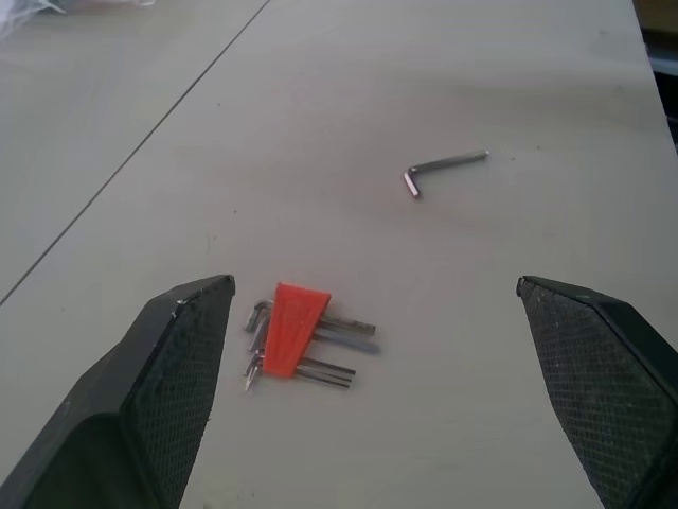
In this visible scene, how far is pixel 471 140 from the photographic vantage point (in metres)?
0.309

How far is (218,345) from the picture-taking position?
0.090 m

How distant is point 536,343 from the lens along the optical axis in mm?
96

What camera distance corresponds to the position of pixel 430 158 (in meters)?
0.296

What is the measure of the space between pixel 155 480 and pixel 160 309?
2.7 cm

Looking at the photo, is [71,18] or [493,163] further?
[71,18]

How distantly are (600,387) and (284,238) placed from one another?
200 millimetres

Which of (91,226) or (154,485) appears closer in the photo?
(154,485)

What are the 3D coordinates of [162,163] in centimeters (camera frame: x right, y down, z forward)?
(-12.3, -6.6, 29.0)

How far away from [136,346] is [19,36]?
0.471m

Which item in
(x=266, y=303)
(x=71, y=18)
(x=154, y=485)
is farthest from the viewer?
(x=71, y=18)

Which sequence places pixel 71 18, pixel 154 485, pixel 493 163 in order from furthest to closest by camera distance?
pixel 71 18
pixel 493 163
pixel 154 485

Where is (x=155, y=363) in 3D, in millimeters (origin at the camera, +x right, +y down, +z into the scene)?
(-28, 16, 62)

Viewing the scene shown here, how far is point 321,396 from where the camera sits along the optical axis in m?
0.198

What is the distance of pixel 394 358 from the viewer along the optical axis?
0.686ft

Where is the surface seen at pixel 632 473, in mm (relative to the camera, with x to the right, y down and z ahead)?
(45, 33, 64)

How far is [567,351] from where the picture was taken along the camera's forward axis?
82mm

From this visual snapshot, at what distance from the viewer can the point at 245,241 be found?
0.823ft

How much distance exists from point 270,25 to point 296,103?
13.6 cm

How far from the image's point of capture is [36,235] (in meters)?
0.251

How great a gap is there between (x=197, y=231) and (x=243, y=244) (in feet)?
0.100

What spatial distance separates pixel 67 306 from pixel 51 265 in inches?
1.30

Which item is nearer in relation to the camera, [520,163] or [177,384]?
[177,384]
